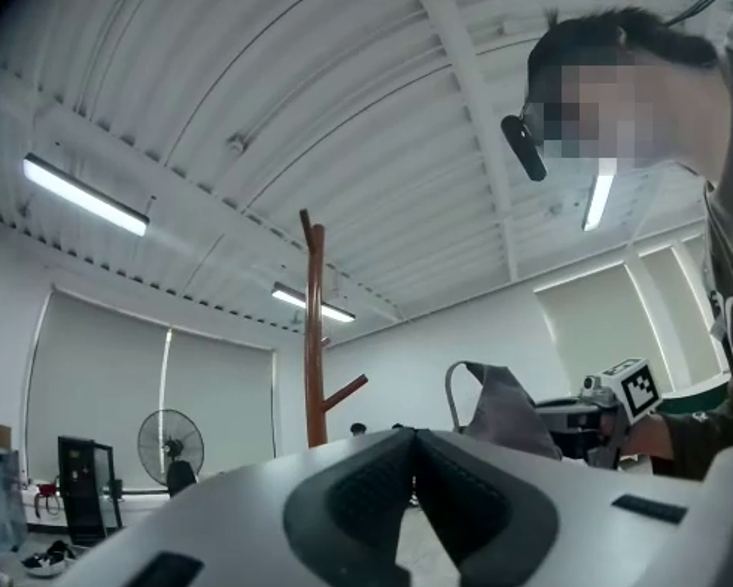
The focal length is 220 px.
* **the point at (449, 337) vs the point at (374, 227) depth delta:** 105cm.
* **the point at (549, 222) to the point at (270, 310) straight line:** 395cm.
* **further back: the point at (549, 222) or the point at (294, 379):** The point at (294, 379).
* **additional distance the point at (270, 310) beyond the point at (338, 274):** 70cm.
